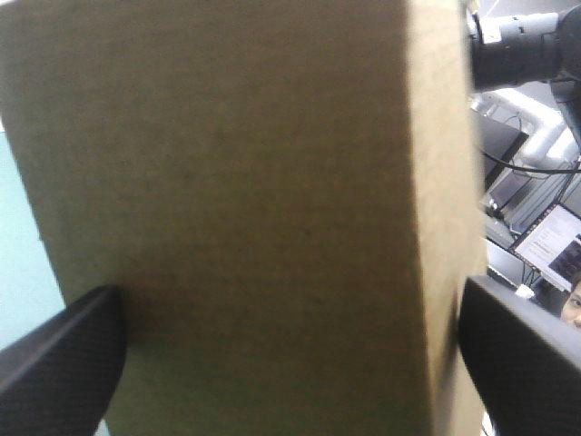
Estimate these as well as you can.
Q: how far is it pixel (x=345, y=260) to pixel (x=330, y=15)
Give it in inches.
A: 2 inches.
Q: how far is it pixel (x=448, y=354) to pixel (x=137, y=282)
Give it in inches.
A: 3 inches.
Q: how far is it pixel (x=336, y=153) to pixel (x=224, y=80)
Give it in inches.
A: 1 inch.
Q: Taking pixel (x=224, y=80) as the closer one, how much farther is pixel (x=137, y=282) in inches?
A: 1 inch.
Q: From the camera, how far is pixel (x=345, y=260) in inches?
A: 4 inches.
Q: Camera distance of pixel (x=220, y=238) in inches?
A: 4 inches.
